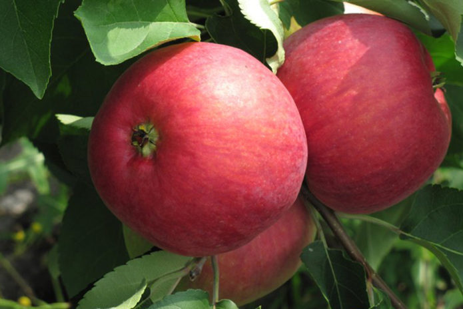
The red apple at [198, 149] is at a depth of 323 millimeters.
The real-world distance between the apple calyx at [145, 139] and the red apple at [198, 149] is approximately 21 millimeters.
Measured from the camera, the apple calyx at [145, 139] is 330 millimeters away.
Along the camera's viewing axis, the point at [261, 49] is 372 millimeters out.
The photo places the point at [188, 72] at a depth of 331 millimeters.
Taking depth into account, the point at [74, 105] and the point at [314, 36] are 118 millimeters apart.
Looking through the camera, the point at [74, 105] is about 424 millimeters away.
